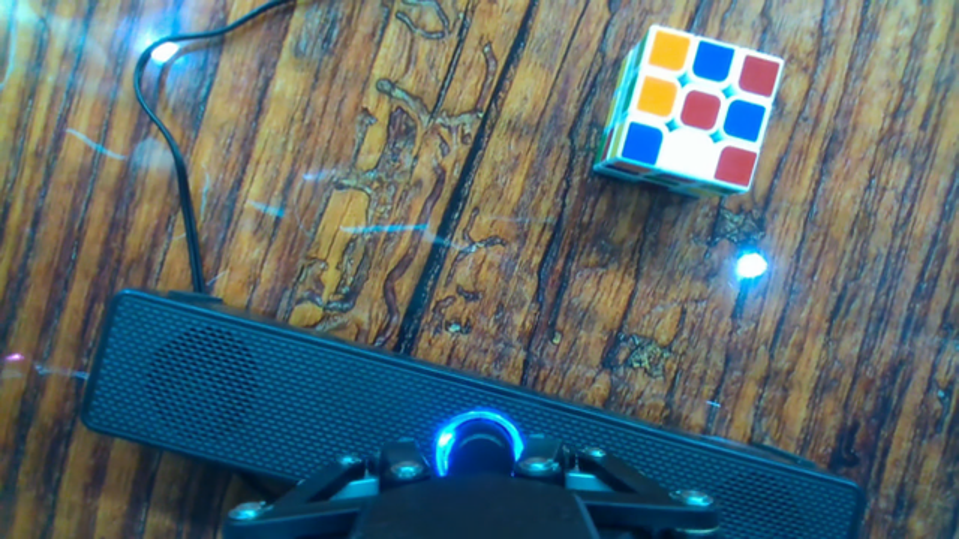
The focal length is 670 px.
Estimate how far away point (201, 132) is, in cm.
32.9
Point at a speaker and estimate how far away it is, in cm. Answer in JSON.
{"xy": [221, 387], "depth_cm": 27.2}
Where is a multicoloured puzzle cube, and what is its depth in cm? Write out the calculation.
Position in the image: (697, 84)
Endpoints: (614, 95), (763, 135)
Size in pixels = sqrt((763 - 614)^2 + (135 - 95)^2) = 154 px
Physical size ≈ 6.4 cm
Distance = focal length * physical size / size in pixels = 670 * 6.4 / 154 = 27.8 cm
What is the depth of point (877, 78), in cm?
32.8
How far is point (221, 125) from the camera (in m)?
0.328
